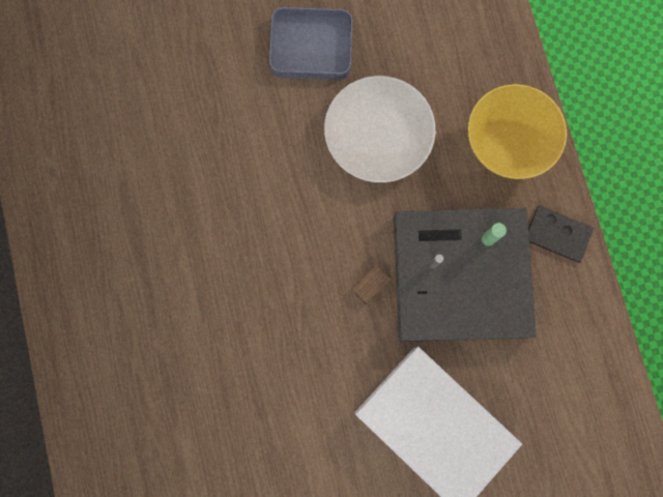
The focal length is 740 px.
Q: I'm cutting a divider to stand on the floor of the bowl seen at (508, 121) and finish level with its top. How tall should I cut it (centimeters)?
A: 7.1
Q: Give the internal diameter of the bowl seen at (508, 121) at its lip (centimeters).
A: 13.9
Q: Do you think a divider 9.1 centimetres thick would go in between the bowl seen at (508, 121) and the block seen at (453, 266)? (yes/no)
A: No.
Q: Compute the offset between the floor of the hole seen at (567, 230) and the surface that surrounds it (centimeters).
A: 0.5
